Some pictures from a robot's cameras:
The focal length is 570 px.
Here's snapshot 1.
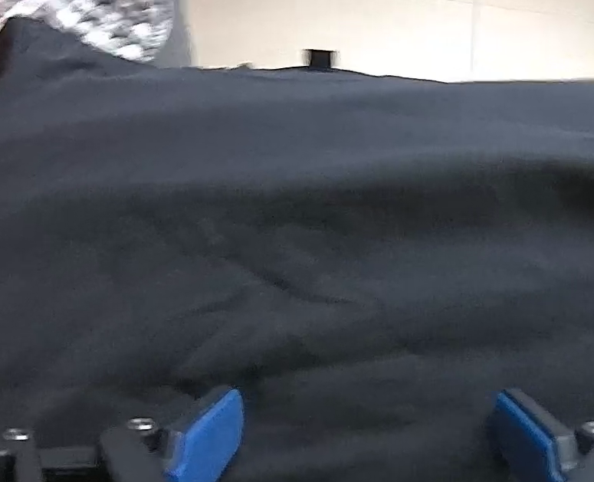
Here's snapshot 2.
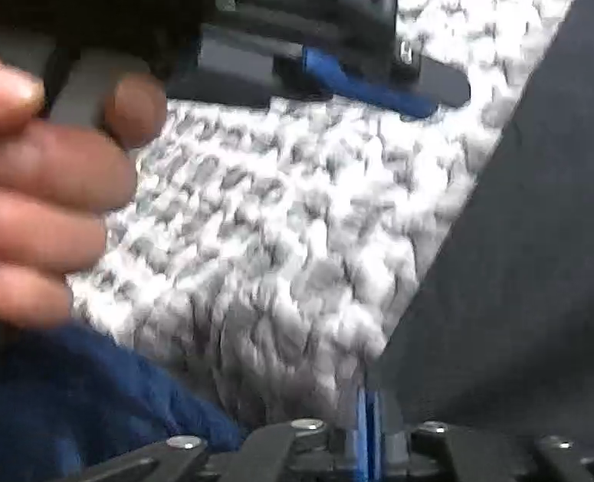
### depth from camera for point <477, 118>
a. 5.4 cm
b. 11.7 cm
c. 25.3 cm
c. 25.3 cm

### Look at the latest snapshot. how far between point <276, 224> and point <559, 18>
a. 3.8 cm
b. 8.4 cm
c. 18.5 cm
c. 18.5 cm

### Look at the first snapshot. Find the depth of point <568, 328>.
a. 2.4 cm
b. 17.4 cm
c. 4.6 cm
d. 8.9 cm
b. 17.4 cm

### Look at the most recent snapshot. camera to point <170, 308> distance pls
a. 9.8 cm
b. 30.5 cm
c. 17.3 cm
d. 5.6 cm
b. 30.5 cm

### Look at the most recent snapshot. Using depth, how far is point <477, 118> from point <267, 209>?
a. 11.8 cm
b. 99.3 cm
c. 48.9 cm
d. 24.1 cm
a. 11.8 cm

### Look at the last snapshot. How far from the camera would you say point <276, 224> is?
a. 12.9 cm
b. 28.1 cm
b. 28.1 cm

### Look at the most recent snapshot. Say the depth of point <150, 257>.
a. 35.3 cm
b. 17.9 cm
a. 35.3 cm

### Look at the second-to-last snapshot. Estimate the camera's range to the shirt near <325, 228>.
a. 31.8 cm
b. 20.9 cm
b. 20.9 cm

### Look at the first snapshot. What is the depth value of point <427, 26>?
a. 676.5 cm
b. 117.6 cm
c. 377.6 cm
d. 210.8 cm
b. 117.6 cm

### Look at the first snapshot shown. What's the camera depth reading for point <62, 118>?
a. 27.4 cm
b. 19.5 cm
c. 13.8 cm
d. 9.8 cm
a. 27.4 cm

